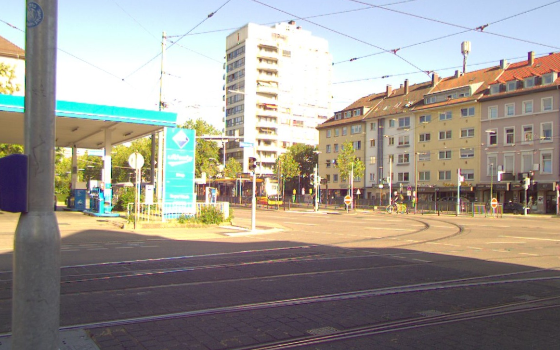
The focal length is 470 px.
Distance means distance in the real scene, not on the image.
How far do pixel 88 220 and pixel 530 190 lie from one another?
69119mm

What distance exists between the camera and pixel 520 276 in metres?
8.17

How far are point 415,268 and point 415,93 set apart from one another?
73.4m

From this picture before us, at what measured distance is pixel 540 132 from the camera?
59775 mm

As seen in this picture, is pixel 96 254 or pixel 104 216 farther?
pixel 104 216

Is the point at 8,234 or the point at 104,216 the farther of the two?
the point at 104,216

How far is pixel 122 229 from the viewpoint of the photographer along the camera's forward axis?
625 inches

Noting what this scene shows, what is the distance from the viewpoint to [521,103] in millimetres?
61552

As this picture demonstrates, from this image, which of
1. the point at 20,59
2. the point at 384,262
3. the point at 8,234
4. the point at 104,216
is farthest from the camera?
the point at 104,216

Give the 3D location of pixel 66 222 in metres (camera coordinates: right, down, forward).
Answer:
(-8.31, 1.78, 17.75)

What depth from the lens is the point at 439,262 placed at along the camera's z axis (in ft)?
31.5

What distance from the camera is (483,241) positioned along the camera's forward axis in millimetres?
14056

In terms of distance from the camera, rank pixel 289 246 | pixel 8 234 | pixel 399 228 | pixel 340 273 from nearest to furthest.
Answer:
pixel 340 273
pixel 289 246
pixel 8 234
pixel 399 228

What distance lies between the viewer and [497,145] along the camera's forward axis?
209ft

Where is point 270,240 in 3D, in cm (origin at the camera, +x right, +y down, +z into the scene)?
(-30, 180, 1339)

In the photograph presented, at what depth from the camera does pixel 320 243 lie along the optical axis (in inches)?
500

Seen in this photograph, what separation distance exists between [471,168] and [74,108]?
57.4 metres

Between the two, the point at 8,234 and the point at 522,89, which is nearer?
the point at 8,234

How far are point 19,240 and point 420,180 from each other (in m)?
64.7

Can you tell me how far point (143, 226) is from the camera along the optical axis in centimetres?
1707

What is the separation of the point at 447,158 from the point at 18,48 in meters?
72.3

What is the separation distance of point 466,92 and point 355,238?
194 feet

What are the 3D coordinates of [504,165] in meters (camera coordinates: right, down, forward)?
(28.43, -1.08, 62.89)
